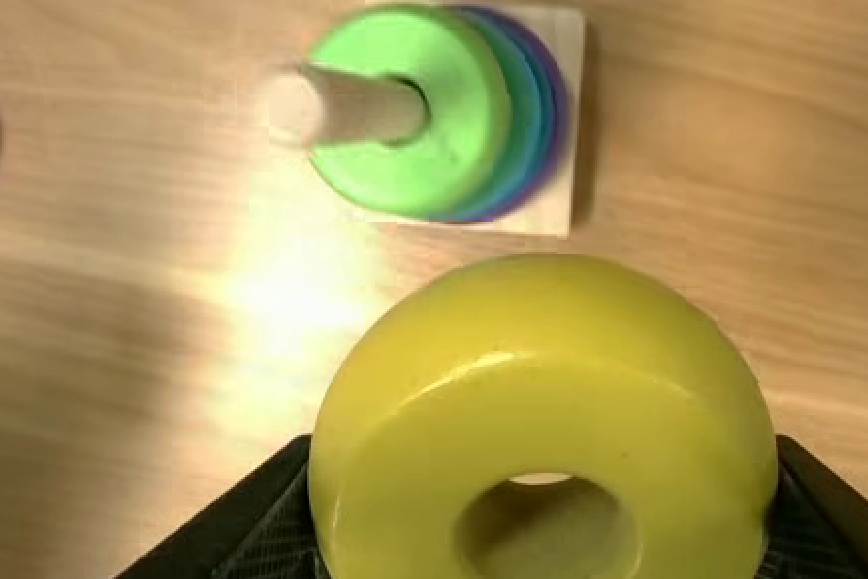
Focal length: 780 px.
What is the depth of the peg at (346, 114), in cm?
13.4
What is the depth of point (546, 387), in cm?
7.0
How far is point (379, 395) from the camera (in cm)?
7.3
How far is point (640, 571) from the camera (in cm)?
7.8
